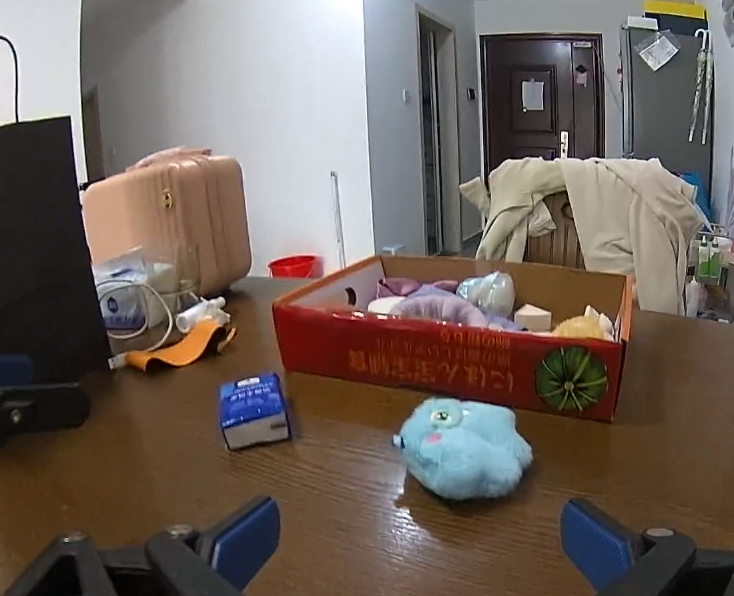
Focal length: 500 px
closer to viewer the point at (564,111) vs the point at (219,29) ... point at (219,29)
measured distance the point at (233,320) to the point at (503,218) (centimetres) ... 71.0
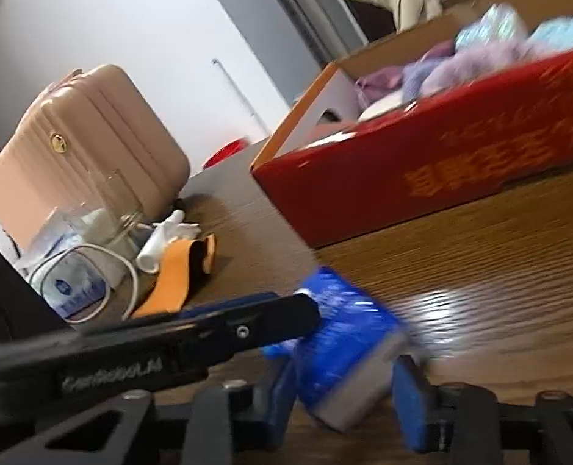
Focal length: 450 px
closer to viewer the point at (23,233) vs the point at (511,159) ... point at (511,159)
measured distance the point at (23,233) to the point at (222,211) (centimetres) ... 35.6
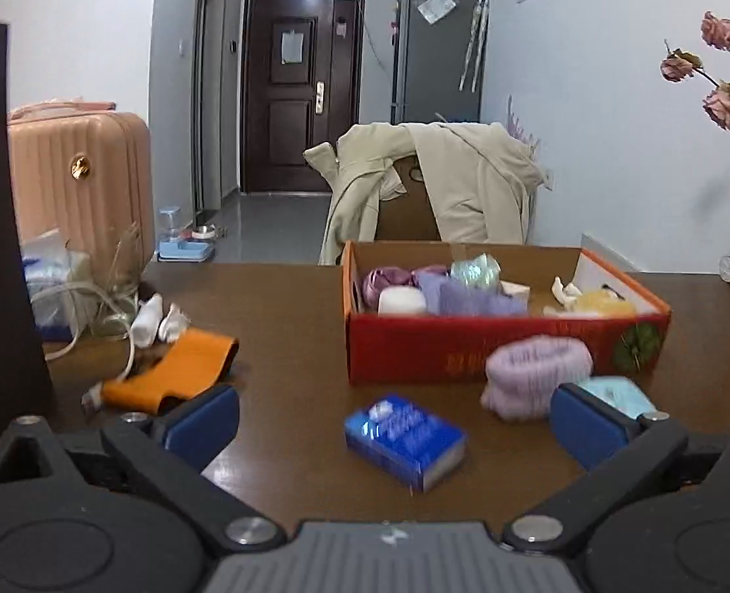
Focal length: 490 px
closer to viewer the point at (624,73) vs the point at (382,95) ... point at (624,73)
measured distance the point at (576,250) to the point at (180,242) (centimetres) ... 261.1
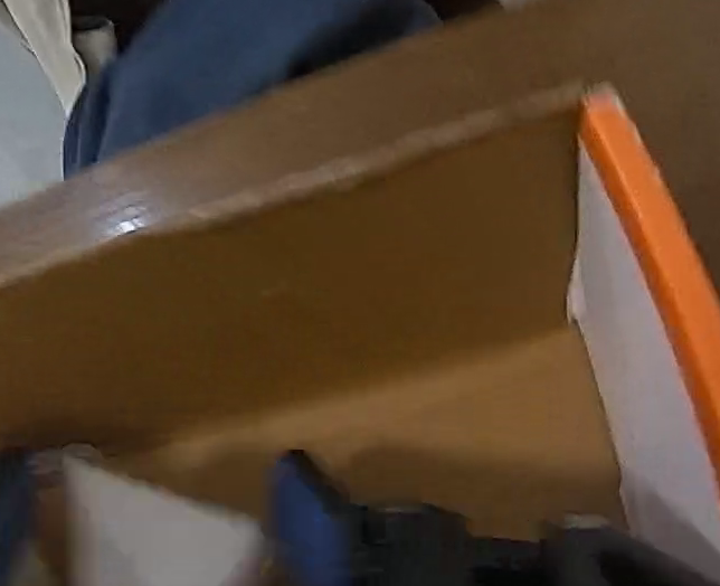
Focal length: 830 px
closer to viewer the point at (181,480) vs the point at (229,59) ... point at (181,480)
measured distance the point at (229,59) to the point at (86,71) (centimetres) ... 23.3
